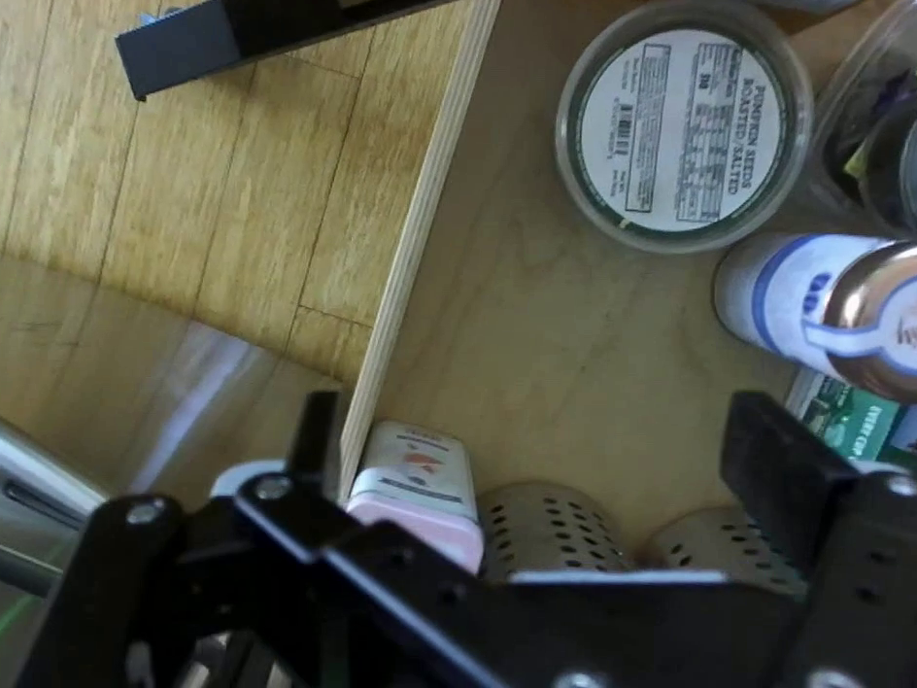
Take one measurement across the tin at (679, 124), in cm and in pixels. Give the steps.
Physical size ~ 12.1 cm
Endpoints: (555, 124), (811, 124)
Size in the image = 811 - 555 = 256 px
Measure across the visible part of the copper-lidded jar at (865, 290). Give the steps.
Physical size ~ 6.5 cm
Endpoints: (856, 386), (871, 236)
Size in the image = sqrt((871 - 856)**2 + (386 - 236)**2) = 151 px
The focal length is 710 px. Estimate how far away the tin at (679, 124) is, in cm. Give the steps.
Depth = focal length * physical size / size in the image = 710 * 12.1 / 256 = 33.6 cm
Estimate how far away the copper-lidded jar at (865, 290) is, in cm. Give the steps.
Depth = focal length * physical size / size in the image = 710 * 6.5 / 151 = 30.6 cm
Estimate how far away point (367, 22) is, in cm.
78.9
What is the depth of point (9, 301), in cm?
83.3
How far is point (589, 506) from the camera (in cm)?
43.0
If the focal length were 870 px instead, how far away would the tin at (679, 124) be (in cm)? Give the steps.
Depth = focal length * physical size / size in the image = 870 * 12.1 / 256 = 41.1 cm
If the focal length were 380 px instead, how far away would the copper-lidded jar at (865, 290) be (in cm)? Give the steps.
Depth = focal length * physical size / size in the image = 380 * 6.5 / 151 = 16.4 cm
